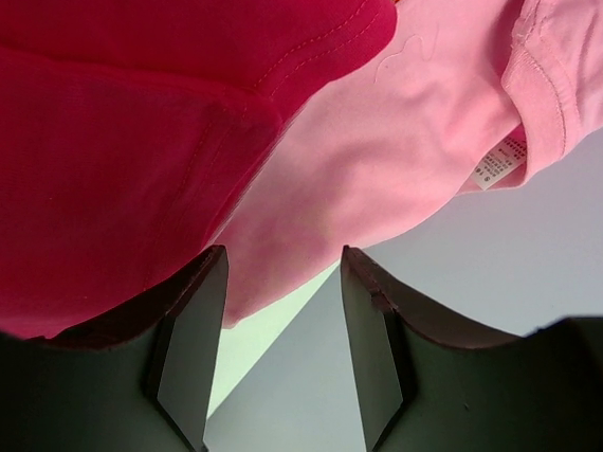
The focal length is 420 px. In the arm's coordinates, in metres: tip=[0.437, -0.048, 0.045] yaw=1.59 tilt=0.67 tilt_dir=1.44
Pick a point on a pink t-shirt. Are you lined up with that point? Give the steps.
Pink t-shirt: at (505, 47)
Where the gripper would land, going straight down: (239, 206)
Offset right in the picture ≈ 0.141 m
Offset up in the picture ≈ 0.016 m
Picture right, in the arm's axes = (cos(yaw), sin(yaw)) = (cos(1.59), sin(1.59)) = (-0.019, 1.000)
Picture up, in the arm's axes = (-sin(yaw), cos(yaw)) = (-1.000, -0.019)
Move = offset right × picture right + offset up × picture up = 0.141 × (-0.019, 1.000) + 0.016 × (-1.000, -0.019) = (-0.019, 0.141) m
Goal = tip + move = (0.437, -0.048) + (-0.019, 0.141) = (0.418, 0.093) m
Distance to move = √((-0.019)² + 0.141²) = 0.142 m
Lined up (within 0.02 m)? 0.142 ≥ 0.02, so no
